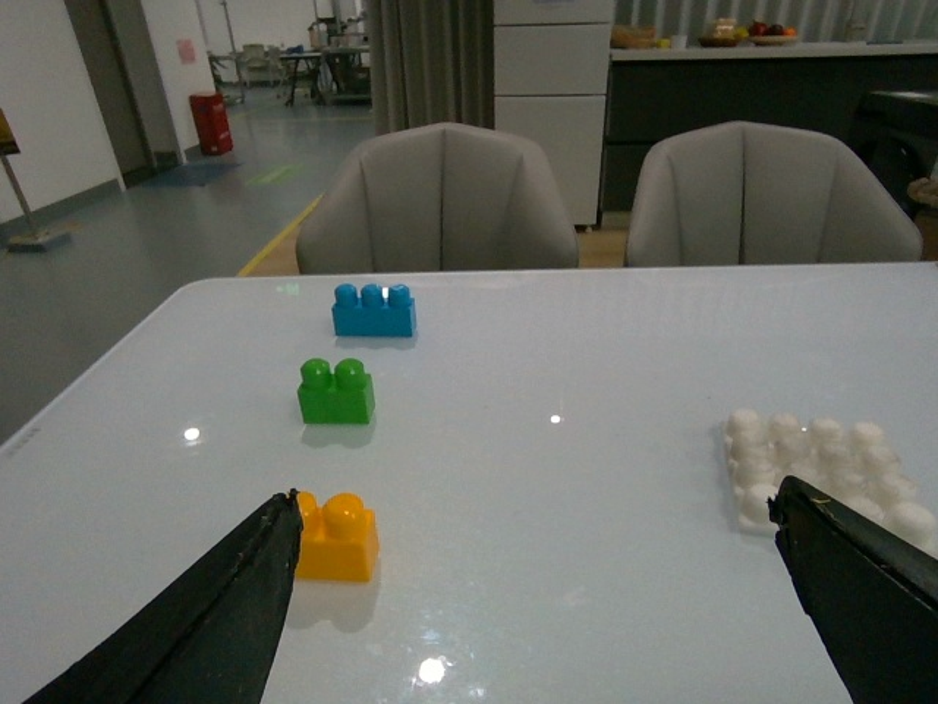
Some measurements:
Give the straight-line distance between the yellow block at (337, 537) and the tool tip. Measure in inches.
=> 12.0
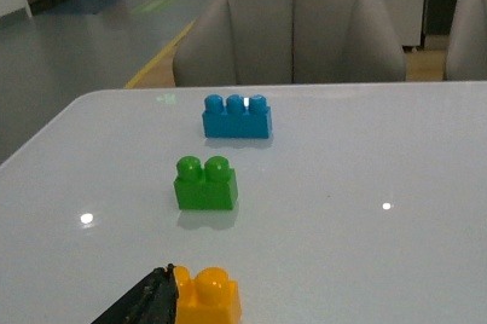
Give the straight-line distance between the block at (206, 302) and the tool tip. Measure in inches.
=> 12.0
